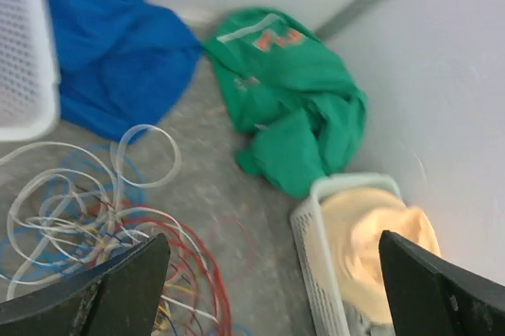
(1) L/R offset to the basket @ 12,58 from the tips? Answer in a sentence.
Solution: The left-right offset of the basket @ 12,58 with respect to the end effector is 0.278 m to the left.
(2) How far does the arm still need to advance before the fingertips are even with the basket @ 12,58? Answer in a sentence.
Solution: The forward offset of the basket @ 12,58 from the gripper's fingertips along the approach axis is 0.280 m.
